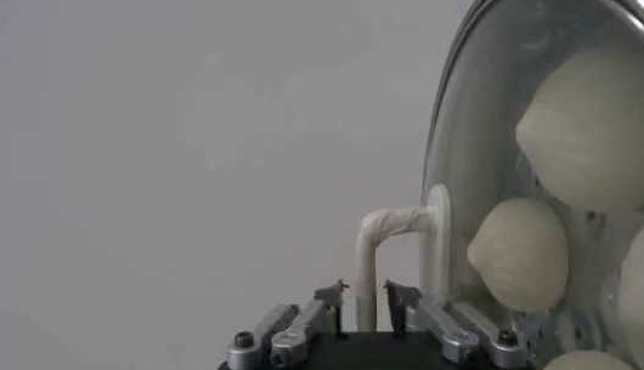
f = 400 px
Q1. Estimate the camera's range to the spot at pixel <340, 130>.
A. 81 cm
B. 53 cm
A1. B

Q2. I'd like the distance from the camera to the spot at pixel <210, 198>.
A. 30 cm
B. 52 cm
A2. B

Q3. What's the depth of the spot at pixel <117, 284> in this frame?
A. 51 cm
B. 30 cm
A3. A

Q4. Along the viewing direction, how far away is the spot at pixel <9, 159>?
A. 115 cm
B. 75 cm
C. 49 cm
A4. C

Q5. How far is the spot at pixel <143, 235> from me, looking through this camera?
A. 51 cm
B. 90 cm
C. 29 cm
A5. A

